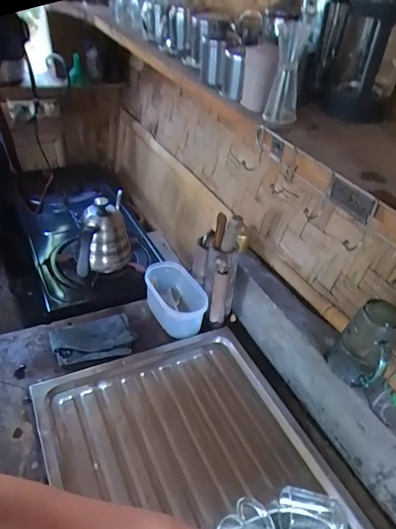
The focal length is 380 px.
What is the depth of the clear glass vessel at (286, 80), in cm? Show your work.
Edge pixels: (295, 20), (277, 128)
Real size ≈ 14.1 cm
Apparent size = √((295 - 277)² + (128 - 20)²) = 109 px
Depth = focal length × real size / apparent size = 380 × 14.1 / 109 = 49.2 cm
